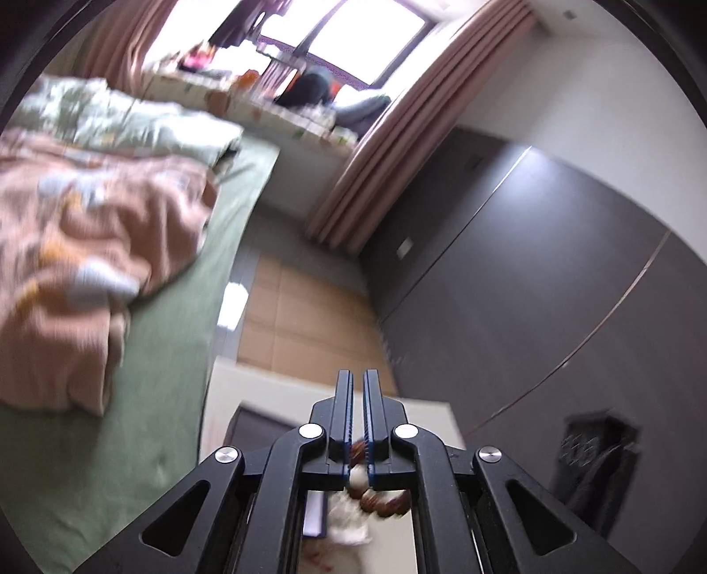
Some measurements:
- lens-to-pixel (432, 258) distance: 4 feet
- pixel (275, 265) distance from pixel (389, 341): 2 feet
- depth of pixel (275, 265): 4 feet
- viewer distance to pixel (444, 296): 4 feet
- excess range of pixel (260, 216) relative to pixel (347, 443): 5 feet
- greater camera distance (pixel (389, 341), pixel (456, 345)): Pixel (389, 341)
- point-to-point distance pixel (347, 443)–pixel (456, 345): 3 feet
